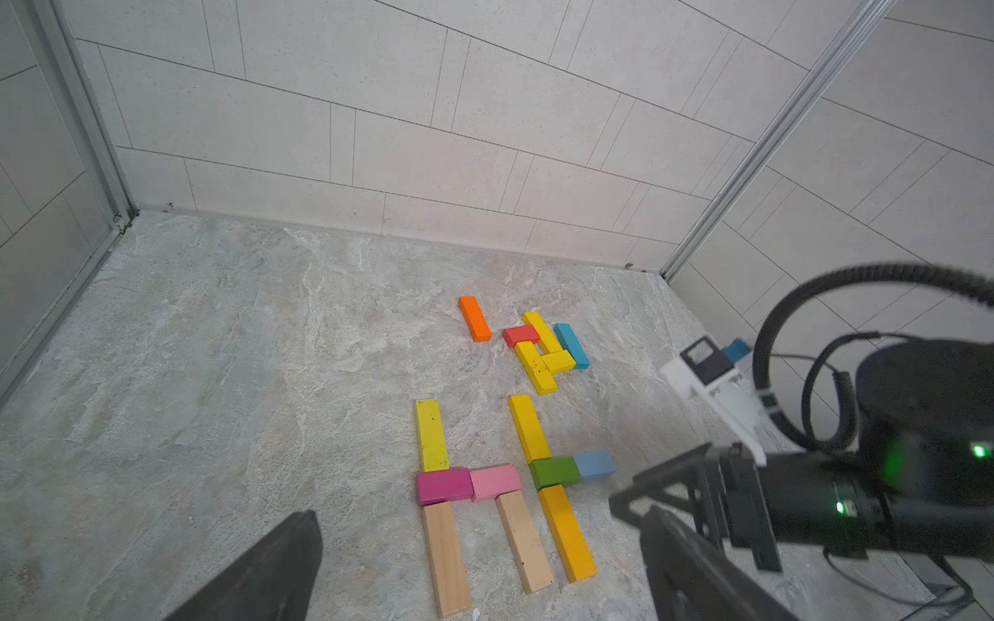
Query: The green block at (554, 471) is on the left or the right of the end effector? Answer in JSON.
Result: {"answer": "right"}
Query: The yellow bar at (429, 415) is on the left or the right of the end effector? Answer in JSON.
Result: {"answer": "left"}
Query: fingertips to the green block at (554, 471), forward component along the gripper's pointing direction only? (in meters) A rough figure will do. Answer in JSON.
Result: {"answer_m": 0.24}
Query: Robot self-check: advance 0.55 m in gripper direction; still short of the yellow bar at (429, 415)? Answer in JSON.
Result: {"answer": false}
